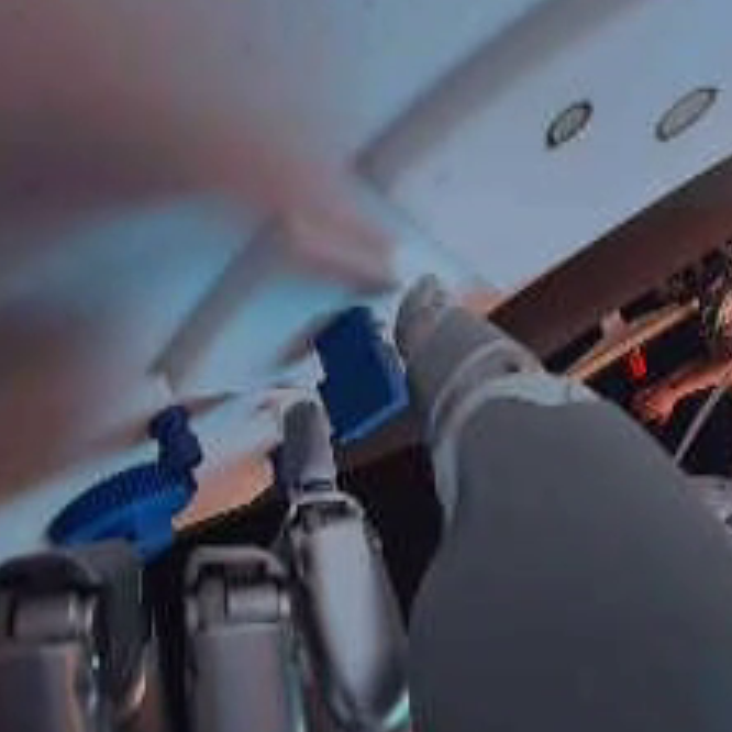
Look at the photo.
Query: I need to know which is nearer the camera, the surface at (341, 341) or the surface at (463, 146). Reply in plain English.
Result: the surface at (463, 146)
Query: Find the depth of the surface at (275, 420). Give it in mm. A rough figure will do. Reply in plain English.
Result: It's about 208mm away.
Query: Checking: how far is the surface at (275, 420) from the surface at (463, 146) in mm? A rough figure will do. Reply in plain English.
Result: Roughly 145mm in a straight line.
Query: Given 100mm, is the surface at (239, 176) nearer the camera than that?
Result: Yes
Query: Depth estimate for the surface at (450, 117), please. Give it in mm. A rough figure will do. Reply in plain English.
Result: 83mm.
